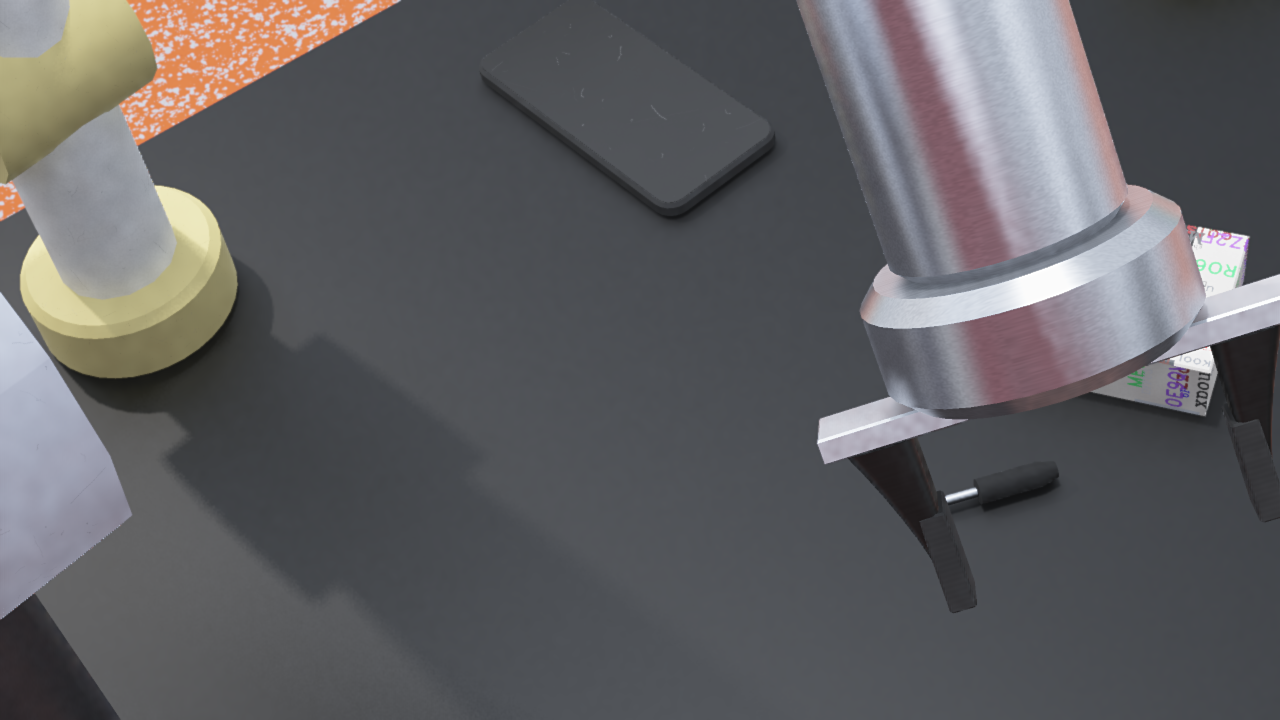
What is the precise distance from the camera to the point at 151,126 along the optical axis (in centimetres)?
235.1

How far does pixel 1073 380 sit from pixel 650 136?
0.57 meters

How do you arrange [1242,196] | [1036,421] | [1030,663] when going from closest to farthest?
[1030,663] < [1036,421] < [1242,196]

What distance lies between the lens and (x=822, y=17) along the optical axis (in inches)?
17.24

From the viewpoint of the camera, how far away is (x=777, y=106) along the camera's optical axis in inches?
39.65

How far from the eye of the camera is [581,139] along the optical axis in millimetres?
998

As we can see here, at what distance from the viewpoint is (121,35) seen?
84.8cm

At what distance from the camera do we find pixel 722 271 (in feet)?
3.11

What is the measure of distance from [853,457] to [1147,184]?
0.52 meters

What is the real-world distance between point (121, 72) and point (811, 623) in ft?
1.13

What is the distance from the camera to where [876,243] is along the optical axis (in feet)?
3.10

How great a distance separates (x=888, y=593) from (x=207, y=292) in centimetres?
32.6

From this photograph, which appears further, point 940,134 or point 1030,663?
point 1030,663

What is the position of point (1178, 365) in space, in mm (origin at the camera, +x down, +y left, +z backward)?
(2, -210, -848)

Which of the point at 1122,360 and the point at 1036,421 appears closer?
the point at 1122,360

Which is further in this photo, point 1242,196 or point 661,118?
point 661,118

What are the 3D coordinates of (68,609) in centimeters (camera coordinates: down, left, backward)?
(10.1, 23.1, -87.6)

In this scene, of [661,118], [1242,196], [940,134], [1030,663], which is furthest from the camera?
[661,118]

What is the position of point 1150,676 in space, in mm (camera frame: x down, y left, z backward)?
(116, -187, -796)

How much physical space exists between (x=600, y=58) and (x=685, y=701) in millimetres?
349

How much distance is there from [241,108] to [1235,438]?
685mm

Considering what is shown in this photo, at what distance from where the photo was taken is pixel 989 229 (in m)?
0.44

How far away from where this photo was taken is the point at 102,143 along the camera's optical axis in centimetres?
87.8
